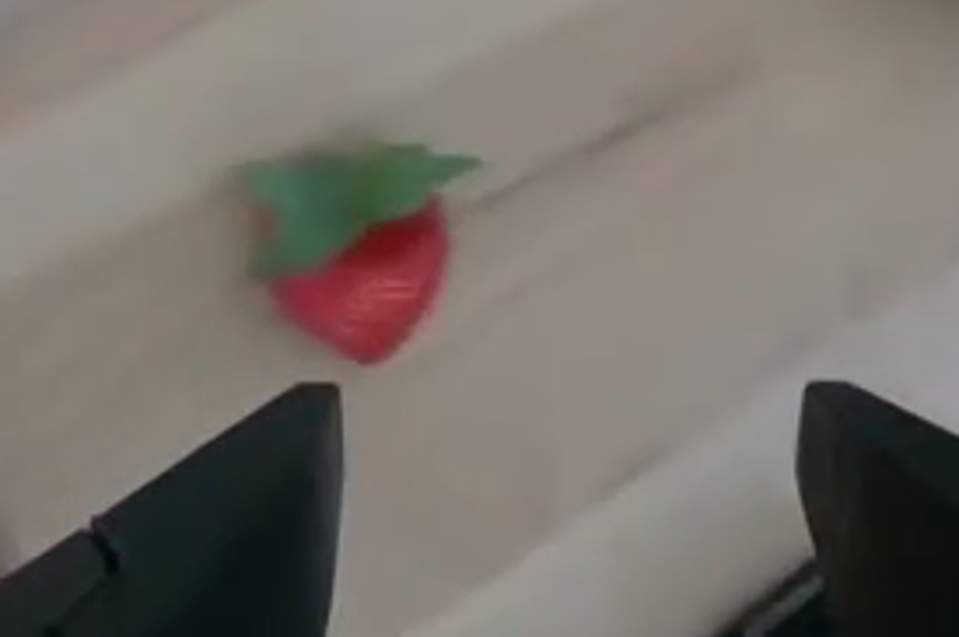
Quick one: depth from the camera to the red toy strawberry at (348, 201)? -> The camera is 0.180 m from the red toy strawberry at (348, 201).
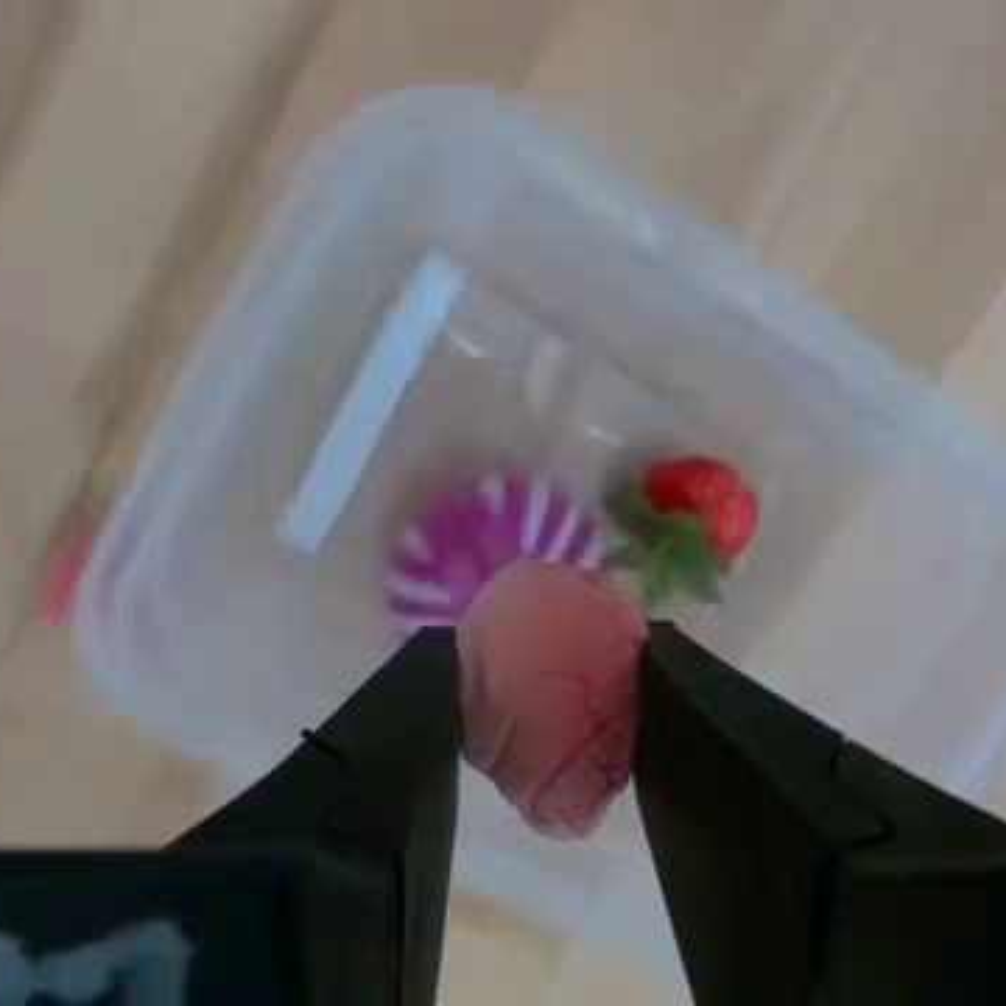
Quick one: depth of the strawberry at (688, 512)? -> The camera is 0.223 m from the strawberry at (688, 512).
